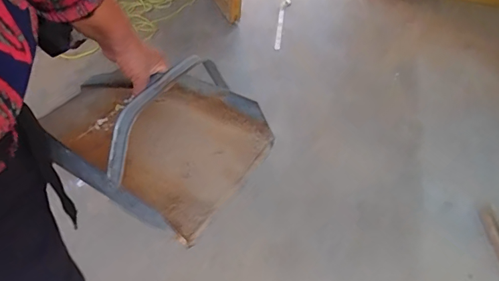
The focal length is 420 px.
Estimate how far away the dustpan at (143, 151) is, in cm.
63.0
